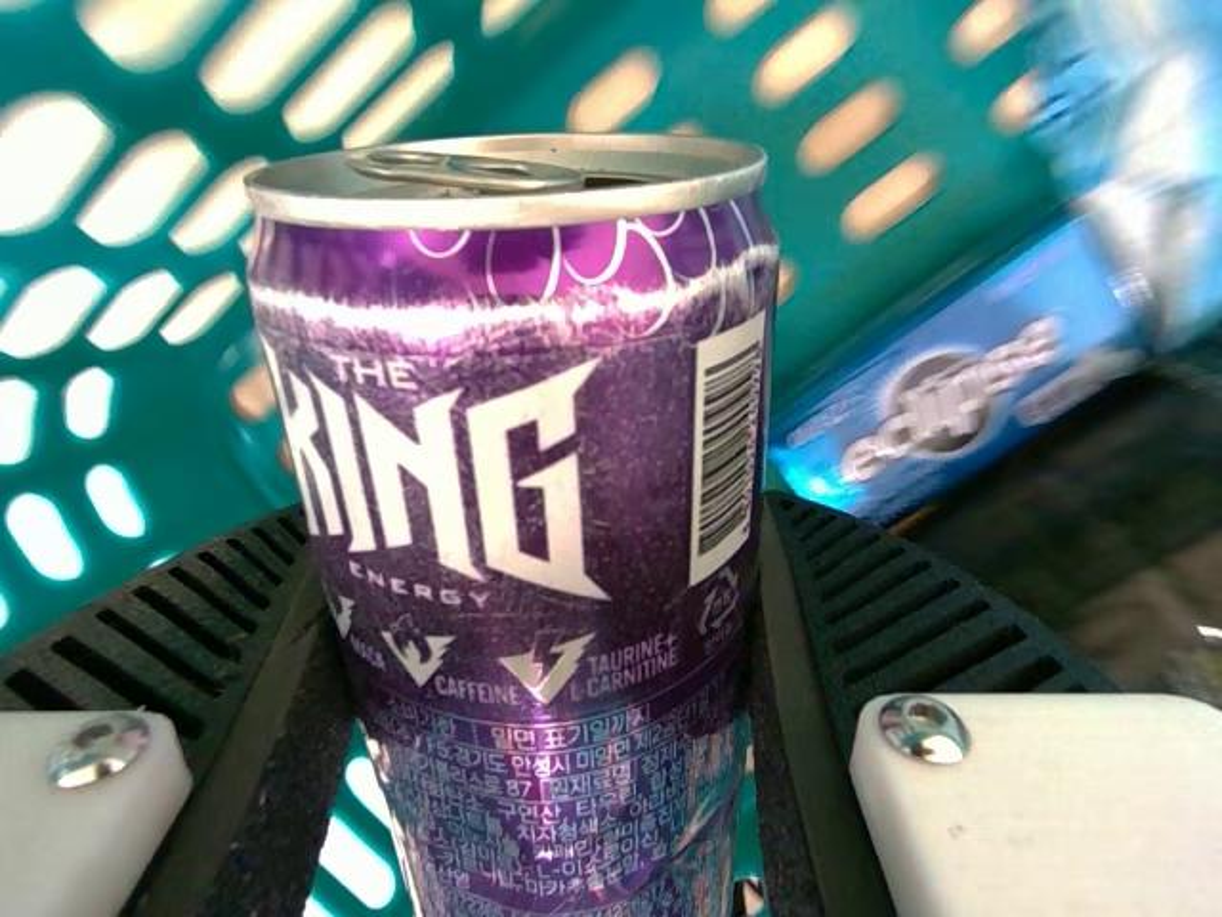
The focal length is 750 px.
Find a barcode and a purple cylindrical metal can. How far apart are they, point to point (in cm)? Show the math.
Barcode: pixel (728, 358), depth ≈ 7.6 cm
Purple cylindrical metal can: pixel (516, 329), depth ≈ 6.5 cm
Offset across the image ≈ 2.0 cm
Depth offset = 7.6 - 6.5 = 1.1 cm
Distance = √(offset across the image² + depth offset²) = √(2.0² + 1.1²) = 2.3 cm
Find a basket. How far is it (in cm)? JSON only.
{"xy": [867, 113], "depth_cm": 16.0}
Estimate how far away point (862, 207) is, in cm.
16.6
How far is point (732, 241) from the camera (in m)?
0.072
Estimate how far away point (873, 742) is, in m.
0.066
